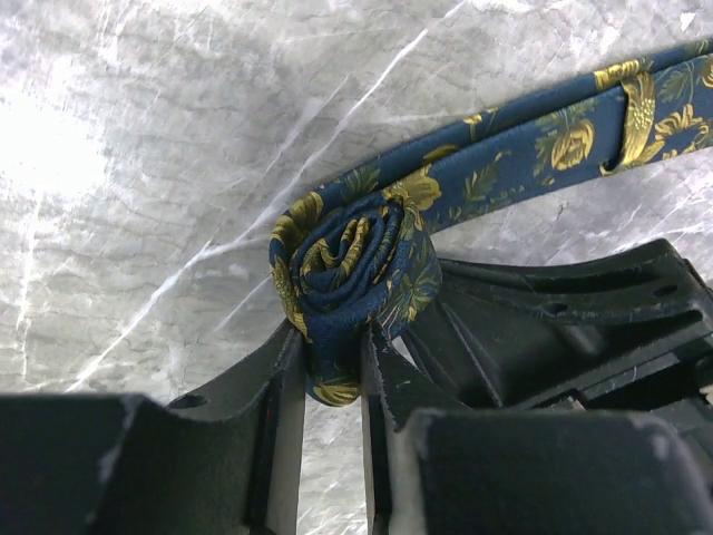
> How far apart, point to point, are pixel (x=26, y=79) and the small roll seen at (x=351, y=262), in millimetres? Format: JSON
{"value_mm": 116}
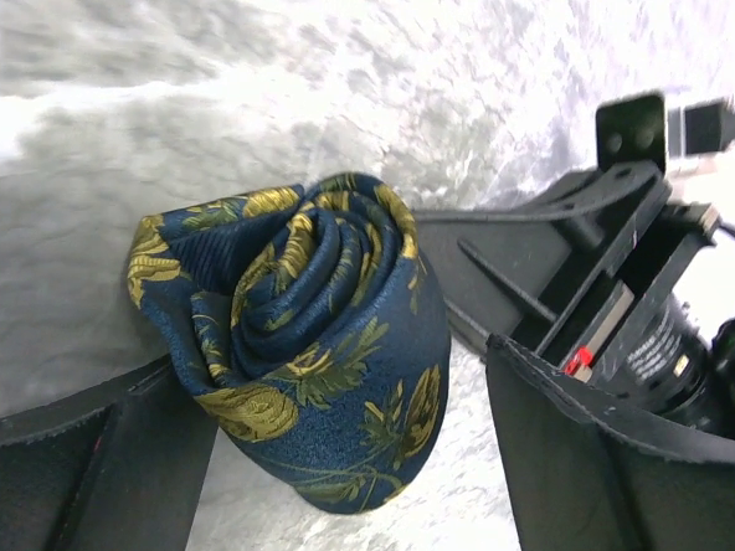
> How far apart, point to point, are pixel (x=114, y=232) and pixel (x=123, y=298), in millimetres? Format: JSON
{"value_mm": 18}
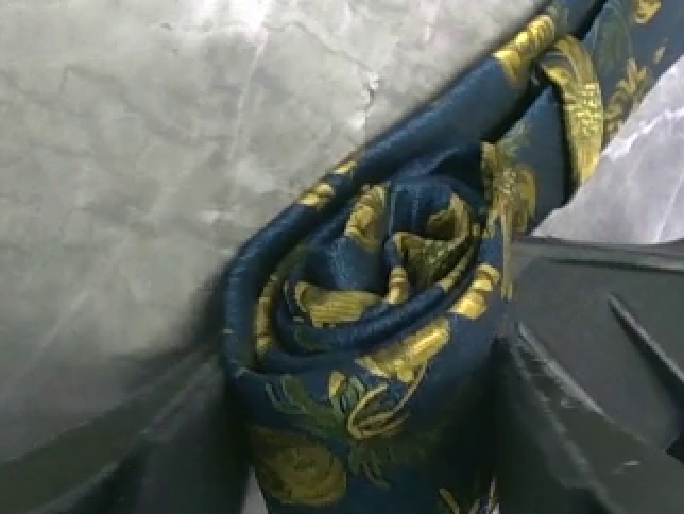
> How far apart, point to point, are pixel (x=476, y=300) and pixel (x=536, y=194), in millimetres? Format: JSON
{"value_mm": 79}
